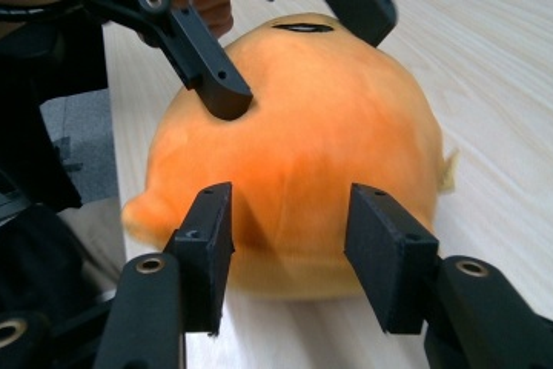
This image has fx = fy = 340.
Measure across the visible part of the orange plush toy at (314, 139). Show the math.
Physical span ≈ 11.2 cm
Endpoints: (237, 288), (365, 43)
Apparent span = √((365 − 237)² + (288 − 43)²) = 276 px
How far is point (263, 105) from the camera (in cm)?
12.2
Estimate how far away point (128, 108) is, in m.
0.305
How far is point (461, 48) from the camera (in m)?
0.269
